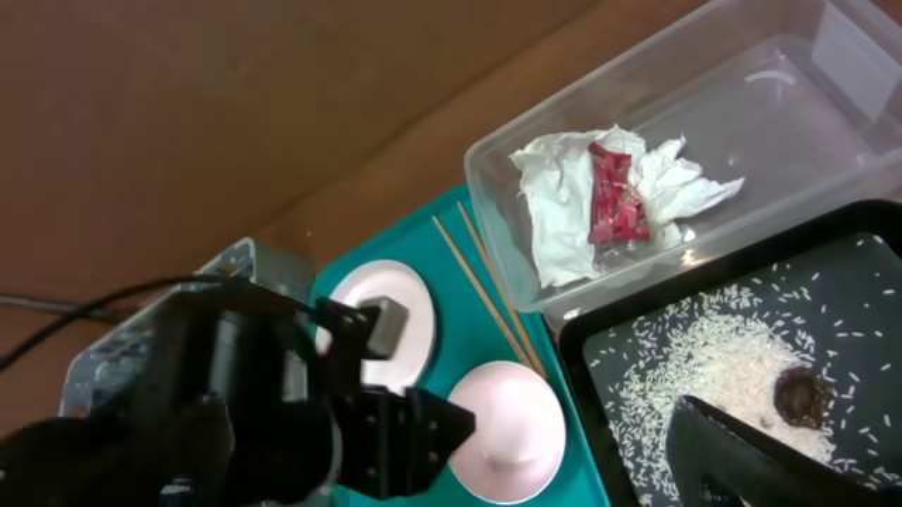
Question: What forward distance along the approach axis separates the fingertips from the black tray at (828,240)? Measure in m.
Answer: 0.259

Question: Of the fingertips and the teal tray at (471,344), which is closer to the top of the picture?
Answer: the teal tray at (471,344)

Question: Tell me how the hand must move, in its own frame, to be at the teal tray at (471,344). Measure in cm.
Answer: right 2.4 / down 22.9 / forward 34.2

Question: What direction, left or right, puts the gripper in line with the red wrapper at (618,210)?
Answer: right

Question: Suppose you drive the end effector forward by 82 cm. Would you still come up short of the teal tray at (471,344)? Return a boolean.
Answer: false

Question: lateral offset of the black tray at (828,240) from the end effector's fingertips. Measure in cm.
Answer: right 29.9

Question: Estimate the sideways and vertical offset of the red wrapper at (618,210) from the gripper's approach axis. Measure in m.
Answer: right 0.152 / down 0.067

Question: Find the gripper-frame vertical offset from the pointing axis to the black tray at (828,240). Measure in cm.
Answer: down 6.9

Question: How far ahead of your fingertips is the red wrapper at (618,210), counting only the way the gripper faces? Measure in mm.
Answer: 321

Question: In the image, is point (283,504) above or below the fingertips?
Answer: below

